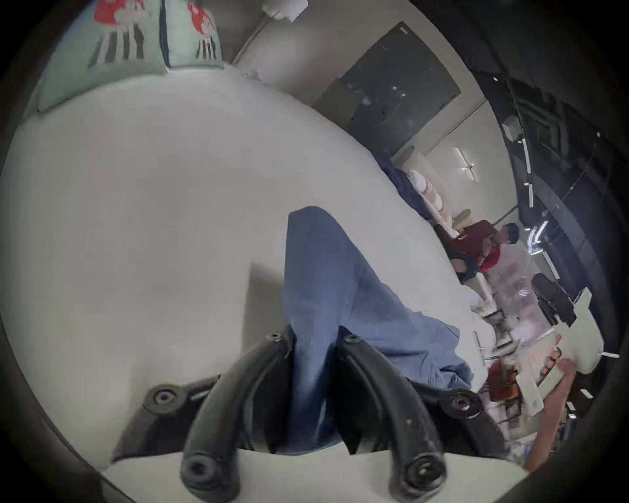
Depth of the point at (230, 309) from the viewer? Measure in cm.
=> I'd say 12.6cm.
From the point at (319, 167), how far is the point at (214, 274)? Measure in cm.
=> 33.2cm
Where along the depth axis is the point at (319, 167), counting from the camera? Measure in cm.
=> Somewhere near 38.0cm.
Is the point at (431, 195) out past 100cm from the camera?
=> yes
